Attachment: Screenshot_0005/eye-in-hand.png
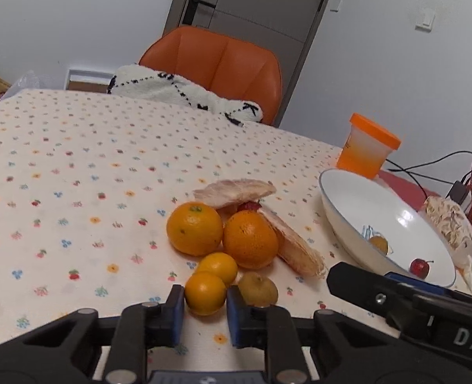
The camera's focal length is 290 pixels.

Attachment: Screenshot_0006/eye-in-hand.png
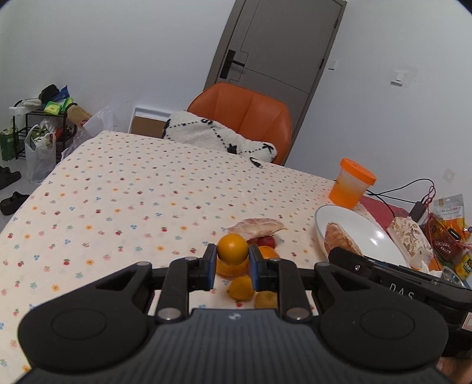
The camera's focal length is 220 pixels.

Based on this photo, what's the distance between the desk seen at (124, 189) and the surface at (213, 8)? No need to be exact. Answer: 159 cm.
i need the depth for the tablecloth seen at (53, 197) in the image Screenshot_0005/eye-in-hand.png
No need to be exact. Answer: 20 cm.
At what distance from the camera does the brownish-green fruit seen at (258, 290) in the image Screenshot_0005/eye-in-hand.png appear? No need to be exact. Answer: 16 cm.
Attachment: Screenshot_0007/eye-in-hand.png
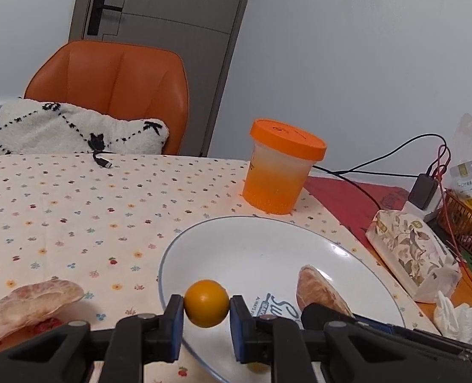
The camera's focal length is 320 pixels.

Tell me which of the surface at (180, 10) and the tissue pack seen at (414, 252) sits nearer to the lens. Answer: The tissue pack seen at (414, 252).
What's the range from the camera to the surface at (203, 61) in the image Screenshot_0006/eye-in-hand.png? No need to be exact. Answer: 137 cm.
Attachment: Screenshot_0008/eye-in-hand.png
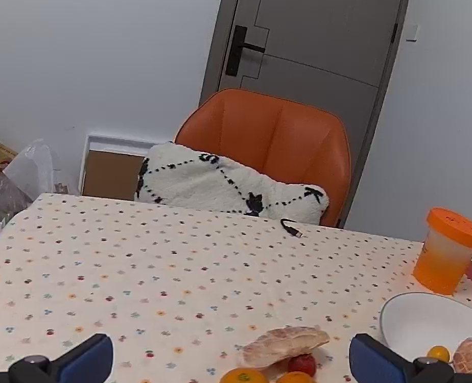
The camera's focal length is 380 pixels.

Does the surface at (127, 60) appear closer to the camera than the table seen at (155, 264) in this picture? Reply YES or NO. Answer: NO.
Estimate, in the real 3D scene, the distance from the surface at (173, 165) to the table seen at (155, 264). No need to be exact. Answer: 52 cm.
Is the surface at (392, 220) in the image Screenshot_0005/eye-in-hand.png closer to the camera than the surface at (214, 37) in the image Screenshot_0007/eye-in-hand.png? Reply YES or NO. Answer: YES.
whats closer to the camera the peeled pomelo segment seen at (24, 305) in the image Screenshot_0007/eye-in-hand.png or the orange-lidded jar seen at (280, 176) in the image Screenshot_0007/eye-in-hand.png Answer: The peeled pomelo segment.
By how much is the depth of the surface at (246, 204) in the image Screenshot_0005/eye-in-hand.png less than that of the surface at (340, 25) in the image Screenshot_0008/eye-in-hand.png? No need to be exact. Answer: 138 cm.
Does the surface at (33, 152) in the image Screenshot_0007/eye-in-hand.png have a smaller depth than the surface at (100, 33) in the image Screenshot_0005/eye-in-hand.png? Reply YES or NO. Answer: YES.
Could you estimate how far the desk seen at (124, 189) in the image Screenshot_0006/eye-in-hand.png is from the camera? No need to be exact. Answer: 29 cm.
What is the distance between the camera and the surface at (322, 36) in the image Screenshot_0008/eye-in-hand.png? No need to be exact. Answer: 164 cm.
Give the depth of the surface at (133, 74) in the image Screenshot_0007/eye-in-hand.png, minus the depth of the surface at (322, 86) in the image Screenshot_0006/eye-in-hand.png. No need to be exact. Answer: -71 cm.
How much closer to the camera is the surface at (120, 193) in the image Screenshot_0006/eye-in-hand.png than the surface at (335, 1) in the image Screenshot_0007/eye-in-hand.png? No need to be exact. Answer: 74 cm.
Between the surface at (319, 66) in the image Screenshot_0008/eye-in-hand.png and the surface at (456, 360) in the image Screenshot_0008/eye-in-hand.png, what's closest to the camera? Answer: The surface at (456, 360) in the image Screenshot_0008/eye-in-hand.png.
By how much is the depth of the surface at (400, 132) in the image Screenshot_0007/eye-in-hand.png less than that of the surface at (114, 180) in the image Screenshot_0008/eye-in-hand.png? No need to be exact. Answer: 77 cm.
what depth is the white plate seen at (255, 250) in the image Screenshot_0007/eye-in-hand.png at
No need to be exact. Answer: 29 cm.
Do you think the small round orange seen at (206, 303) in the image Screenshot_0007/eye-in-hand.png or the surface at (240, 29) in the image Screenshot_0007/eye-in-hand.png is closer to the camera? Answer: The small round orange seen at (206, 303) in the image Screenshot_0007/eye-in-hand.png.
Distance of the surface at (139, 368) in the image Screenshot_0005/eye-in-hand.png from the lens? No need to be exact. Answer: 6 cm.
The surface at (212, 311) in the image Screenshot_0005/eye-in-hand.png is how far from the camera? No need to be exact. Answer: 14 cm.
